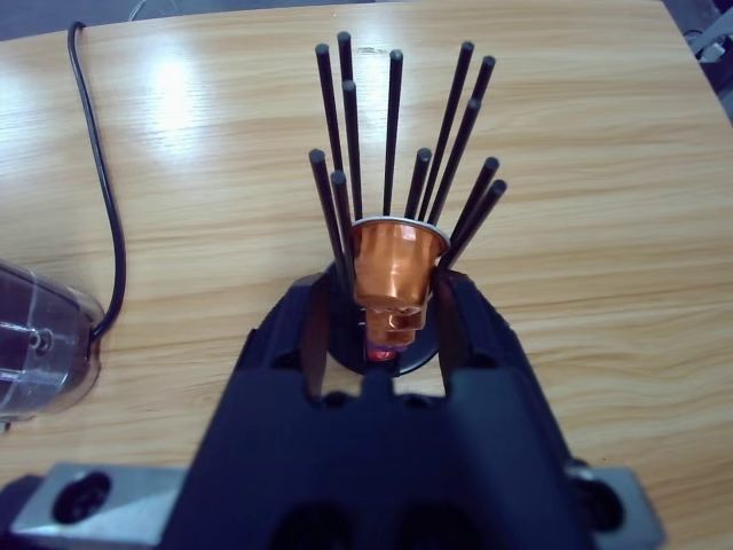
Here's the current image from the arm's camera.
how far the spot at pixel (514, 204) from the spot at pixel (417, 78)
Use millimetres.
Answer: Around 168 millimetres
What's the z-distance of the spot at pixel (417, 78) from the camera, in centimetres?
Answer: Around 34.9 centimetres
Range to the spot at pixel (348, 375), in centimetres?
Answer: Around 25.7 centimetres
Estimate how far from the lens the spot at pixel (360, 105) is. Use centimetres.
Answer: Around 33.6 centimetres
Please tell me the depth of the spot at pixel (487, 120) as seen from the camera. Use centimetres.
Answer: Around 33.5 centimetres
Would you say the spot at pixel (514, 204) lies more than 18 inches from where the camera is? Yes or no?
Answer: No
